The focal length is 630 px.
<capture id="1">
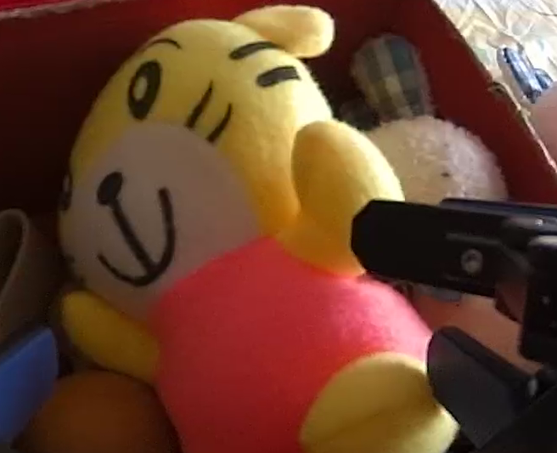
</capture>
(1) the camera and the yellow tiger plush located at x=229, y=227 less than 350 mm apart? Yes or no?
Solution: Yes.
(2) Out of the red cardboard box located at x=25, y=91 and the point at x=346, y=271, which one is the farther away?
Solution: The more distant is the red cardboard box located at x=25, y=91.
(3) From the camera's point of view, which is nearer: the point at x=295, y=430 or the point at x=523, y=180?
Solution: The point at x=295, y=430 is in front.
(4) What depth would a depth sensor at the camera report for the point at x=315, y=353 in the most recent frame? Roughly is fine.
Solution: About 165 mm from the camera.
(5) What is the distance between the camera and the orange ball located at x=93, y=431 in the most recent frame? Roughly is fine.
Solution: Roughly 193 mm from the viewpoint.
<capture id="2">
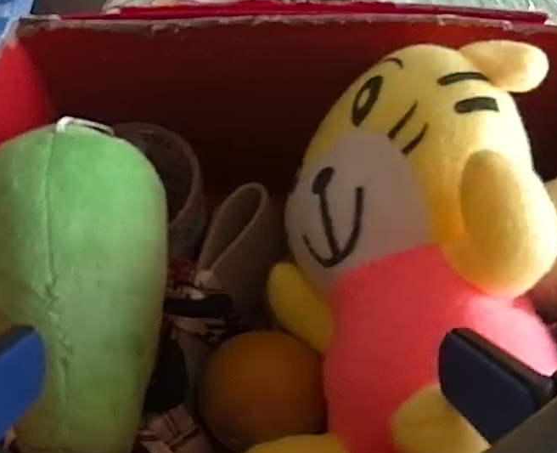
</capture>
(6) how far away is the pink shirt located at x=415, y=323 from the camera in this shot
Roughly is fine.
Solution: 189 mm from the camera.
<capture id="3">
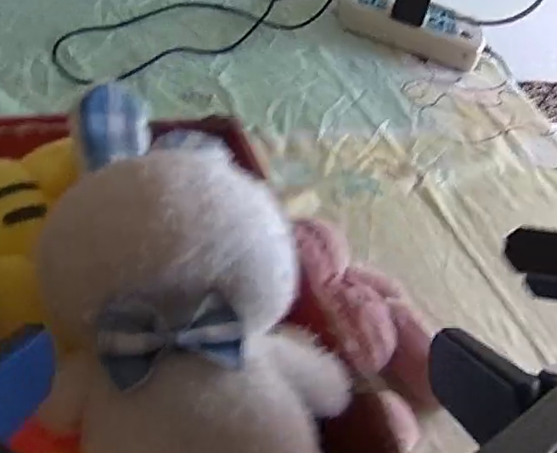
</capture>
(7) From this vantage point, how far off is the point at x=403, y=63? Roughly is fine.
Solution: 650 mm.
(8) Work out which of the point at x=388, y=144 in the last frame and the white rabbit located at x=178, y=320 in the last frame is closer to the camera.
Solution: The white rabbit located at x=178, y=320 in the last frame is in front.
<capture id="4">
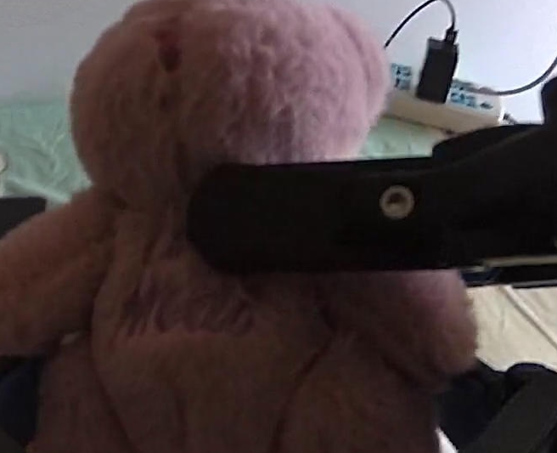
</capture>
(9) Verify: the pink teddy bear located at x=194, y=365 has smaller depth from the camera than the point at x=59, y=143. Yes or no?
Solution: Yes.
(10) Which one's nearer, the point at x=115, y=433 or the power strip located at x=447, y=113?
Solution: That's the point at x=115, y=433.
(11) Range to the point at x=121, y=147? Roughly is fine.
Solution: The depth is 115 mm.
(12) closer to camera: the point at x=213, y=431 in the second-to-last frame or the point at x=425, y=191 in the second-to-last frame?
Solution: Closer: the point at x=213, y=431 in the second-to-last frame
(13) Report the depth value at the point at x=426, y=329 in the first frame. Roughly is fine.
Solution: About 182 mm from the camera.
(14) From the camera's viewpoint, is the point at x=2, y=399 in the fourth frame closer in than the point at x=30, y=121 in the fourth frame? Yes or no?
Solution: Yes.
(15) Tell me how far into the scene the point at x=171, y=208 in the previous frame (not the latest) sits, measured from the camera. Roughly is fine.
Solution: 166 mm from the camera.
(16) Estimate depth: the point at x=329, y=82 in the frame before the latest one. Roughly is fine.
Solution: It's about 587 mm away.
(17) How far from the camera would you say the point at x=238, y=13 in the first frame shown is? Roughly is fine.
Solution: Somewhere near 231 mm.
